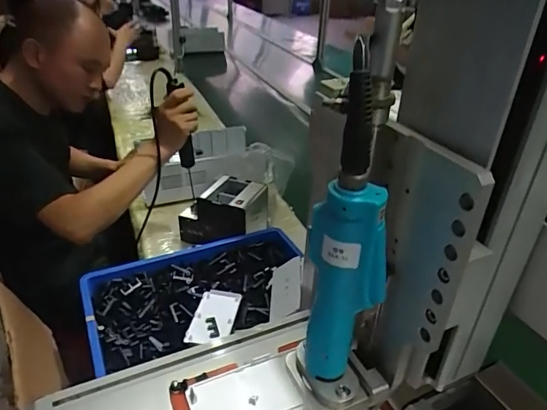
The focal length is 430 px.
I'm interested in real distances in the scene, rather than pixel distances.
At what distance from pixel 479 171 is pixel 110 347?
0.704 meters

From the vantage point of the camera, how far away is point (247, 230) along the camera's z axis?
102.7 cm

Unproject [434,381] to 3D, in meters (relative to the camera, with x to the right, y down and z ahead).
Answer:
(0.129, 0.141, 0.344)

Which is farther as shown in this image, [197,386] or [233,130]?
[233,130]

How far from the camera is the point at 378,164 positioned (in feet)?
0.993

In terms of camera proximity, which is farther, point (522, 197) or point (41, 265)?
point (41, 265)

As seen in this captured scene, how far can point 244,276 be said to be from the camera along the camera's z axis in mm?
901

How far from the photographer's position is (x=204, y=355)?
23.82 inches

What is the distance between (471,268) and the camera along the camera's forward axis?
264 mm

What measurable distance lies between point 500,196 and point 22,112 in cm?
89.3

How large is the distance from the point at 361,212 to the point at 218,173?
3.150ft

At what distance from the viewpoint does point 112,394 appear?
547 mm

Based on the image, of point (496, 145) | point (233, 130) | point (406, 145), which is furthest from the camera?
point (233, 130)

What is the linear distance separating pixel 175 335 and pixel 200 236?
0.317 meters

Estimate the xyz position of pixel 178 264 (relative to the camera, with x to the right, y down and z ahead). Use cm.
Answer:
(-20.3, 12.8, 91.5)

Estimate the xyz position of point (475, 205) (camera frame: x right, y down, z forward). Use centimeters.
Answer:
(11.0, 0.0, 23.5)

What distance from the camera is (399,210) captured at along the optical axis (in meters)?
0.300

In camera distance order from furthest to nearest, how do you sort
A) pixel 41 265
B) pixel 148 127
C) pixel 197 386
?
pixel 148 127 → pixel 41 265 → pixel 197 386

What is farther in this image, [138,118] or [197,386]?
[138,118]

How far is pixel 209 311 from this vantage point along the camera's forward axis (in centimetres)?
80.0

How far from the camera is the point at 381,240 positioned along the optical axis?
264 millimetres

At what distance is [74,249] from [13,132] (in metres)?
0.442

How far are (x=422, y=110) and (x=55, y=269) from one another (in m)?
1.276
